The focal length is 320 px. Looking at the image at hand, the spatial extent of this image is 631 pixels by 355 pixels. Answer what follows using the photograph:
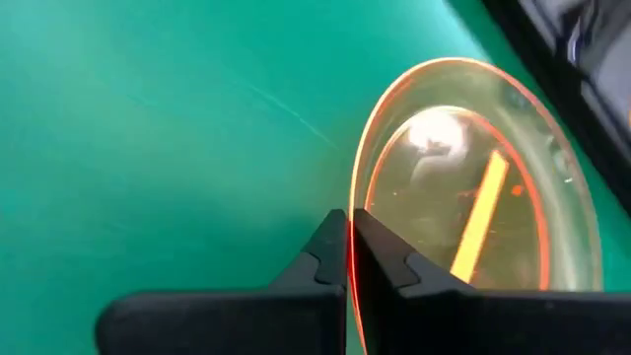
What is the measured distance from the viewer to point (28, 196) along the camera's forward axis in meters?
0.093

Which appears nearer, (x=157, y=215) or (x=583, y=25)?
(x=157, y=215)

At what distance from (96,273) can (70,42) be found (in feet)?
0.245

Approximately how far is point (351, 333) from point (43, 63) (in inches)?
5.47

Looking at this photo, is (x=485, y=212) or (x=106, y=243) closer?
(x=106, y=243)

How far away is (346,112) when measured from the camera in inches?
5.28

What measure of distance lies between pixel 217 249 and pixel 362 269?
5.2cm

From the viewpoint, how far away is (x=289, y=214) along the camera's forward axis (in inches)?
4.70

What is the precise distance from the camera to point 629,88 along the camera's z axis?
181mm

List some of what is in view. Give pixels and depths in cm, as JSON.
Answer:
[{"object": "small translucent amber plastic plate", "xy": [473, 212], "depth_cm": 14.5}]

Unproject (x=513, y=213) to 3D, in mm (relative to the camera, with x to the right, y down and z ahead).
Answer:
(95, 17, 152)

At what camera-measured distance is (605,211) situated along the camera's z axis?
183mm

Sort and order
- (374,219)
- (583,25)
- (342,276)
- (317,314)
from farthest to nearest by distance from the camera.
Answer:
(583,25) → (374,219) → (342,276) → (317,314)

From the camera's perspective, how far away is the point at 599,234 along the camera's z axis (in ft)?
0.583

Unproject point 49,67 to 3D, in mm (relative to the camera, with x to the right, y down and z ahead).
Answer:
(-84, -35, 100)

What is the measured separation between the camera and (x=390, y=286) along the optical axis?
0.205 ft

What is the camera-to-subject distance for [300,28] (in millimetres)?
133

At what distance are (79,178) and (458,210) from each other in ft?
0.477
